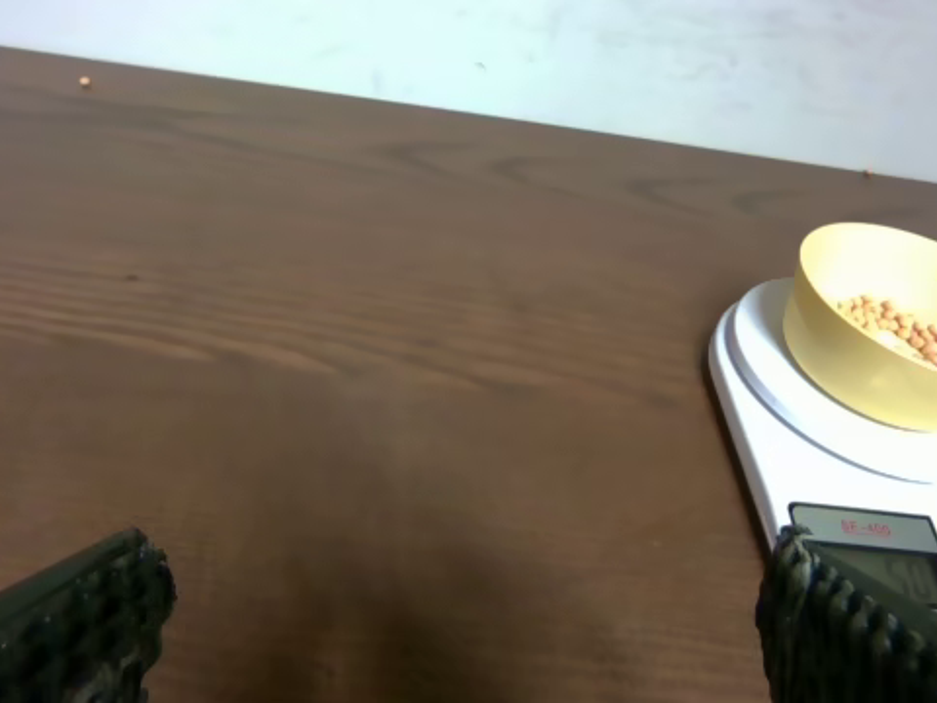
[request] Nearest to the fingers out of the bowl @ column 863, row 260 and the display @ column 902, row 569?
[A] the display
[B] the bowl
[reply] A
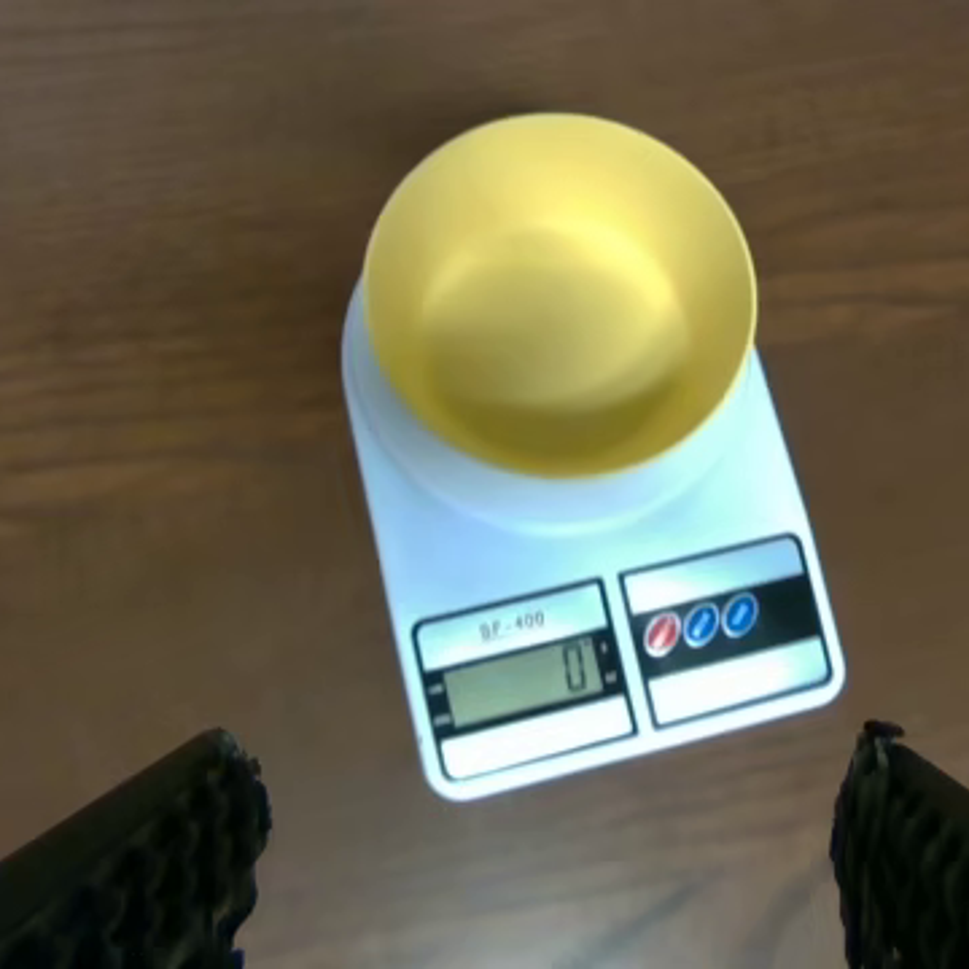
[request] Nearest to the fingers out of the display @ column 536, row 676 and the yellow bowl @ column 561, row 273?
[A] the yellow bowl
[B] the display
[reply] B
